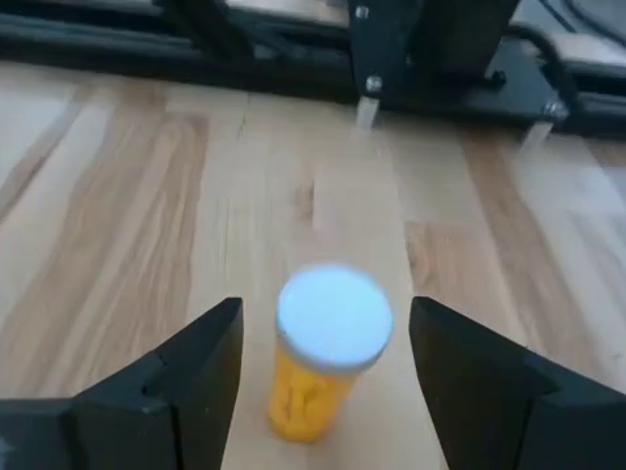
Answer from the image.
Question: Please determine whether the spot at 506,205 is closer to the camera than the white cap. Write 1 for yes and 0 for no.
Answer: 0

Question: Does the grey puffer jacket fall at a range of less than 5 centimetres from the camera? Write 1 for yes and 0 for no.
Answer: I can't answer that: there isn't a grey puffer jacket in the photo.

